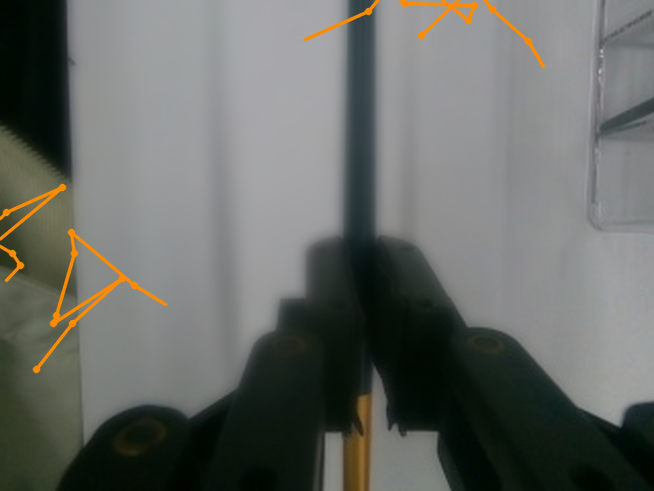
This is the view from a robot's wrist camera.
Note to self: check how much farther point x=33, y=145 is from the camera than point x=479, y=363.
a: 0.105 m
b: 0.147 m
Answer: b
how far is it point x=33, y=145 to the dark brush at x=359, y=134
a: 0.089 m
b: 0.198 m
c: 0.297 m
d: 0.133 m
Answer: b
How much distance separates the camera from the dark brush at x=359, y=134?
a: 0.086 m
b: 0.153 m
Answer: a
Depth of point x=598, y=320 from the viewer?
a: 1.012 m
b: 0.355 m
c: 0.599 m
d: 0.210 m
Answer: d
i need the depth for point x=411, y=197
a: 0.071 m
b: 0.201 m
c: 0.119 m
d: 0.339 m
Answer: b
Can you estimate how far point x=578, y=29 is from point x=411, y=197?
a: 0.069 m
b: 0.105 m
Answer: b
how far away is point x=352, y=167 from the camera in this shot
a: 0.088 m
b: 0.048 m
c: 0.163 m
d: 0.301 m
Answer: a
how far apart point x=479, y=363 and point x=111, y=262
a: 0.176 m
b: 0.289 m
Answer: a
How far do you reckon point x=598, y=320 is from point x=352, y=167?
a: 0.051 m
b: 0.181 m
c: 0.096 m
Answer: b
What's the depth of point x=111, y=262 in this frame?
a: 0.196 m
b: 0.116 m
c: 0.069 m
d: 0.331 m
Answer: a
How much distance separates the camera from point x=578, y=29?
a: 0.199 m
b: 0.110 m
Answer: a
